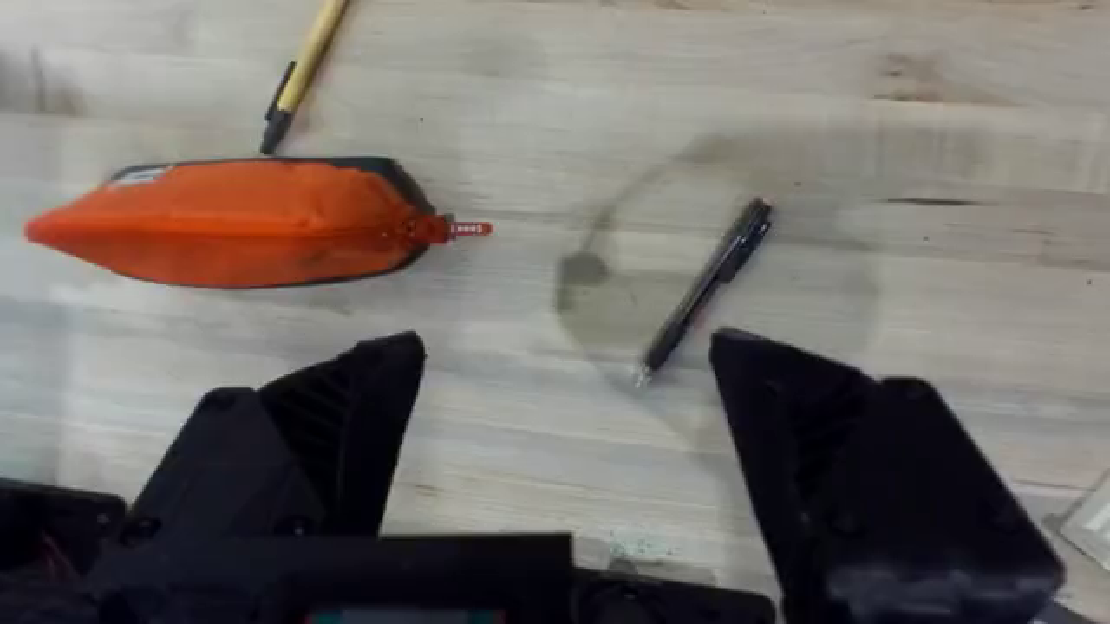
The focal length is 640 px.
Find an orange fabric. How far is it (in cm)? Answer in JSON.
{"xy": [267, 222], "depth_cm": 36.0}
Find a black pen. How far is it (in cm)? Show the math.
Location: (746, 234)
Endpoints: (635, 382), (768, 204)
Span in pixels = √((768 − 635)² + (382 − 204)²) = 222 px
Real span ≈ 14.2 cm
Distance = focal length × real span ÷ span in pixels = 640 × 14.2 ÷ 222 = 40.9 cm
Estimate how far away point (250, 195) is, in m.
0.369
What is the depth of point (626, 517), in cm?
44.5
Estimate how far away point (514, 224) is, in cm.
42.1
